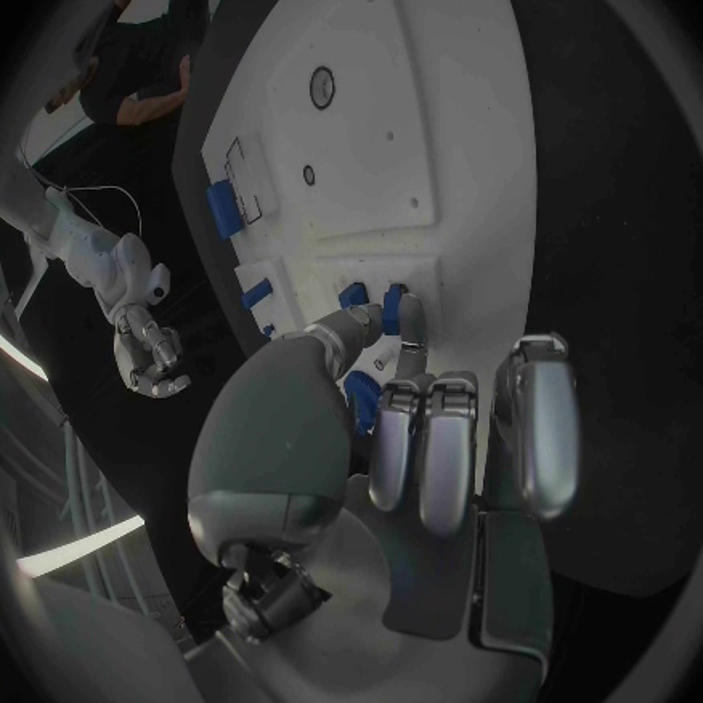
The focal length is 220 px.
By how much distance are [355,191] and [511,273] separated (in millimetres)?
96

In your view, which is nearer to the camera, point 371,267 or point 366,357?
point 371,267

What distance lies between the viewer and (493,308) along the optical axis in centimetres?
10.6

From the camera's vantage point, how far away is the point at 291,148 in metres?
0.136

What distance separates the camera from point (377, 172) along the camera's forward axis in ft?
0.343

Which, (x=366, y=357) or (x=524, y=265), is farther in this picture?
(x=366, y=357)

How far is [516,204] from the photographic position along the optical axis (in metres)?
0.073

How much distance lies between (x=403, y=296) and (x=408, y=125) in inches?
2.97

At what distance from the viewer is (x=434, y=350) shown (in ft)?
0.500

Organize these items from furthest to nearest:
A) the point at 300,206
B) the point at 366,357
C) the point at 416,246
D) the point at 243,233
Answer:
the point at 243,233 > the point at 366,357 > the point at 300,206 > the point at 416,246

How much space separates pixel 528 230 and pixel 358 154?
95mm

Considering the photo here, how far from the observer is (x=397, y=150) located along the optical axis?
0.298 ft

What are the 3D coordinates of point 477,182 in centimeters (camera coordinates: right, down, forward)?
(5.8, -6.4, 8.0)

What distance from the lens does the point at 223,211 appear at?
0.230m

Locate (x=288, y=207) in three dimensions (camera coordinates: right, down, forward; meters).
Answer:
(-0.060, -0.107, 0.185)

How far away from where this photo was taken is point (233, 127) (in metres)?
0.175

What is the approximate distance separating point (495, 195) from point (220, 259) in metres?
0.513

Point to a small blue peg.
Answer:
(394, 302)
